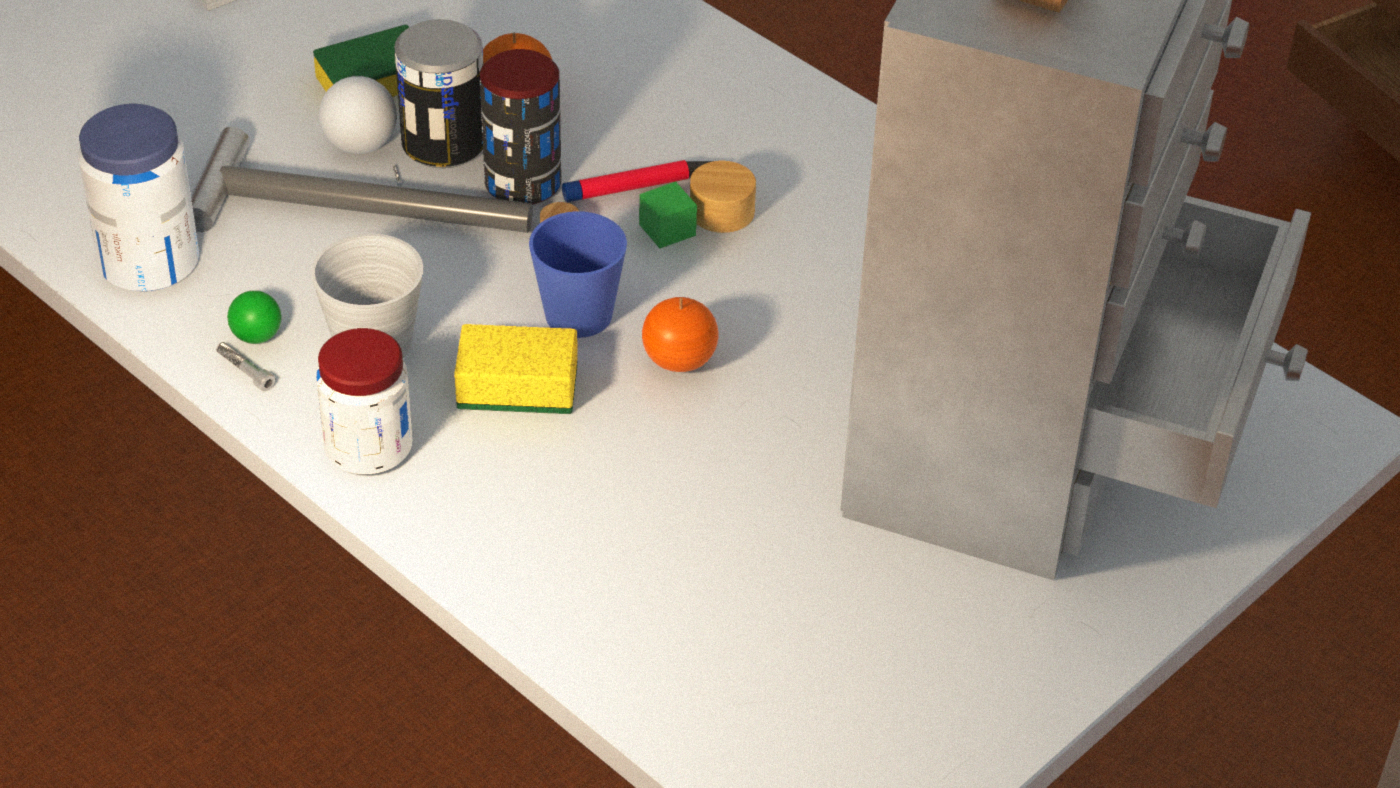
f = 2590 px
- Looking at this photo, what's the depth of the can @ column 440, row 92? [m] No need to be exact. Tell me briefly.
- About 2.2 metres.
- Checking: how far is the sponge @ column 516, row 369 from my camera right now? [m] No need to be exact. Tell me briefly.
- Roughly 2.0 metres from the viewpoint.
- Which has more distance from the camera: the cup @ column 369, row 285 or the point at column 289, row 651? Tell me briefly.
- The point at column 289, row 651 is deeper.
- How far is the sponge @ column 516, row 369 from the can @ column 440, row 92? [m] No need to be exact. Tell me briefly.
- Roughly 0.3 metres.
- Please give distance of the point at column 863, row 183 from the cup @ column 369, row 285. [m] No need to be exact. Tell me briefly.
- About 0.4 metres apart.
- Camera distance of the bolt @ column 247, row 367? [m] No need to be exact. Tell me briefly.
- Maybe 2.0 metres.
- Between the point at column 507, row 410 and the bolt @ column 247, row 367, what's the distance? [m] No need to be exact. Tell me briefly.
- Close to 0.2 metres.
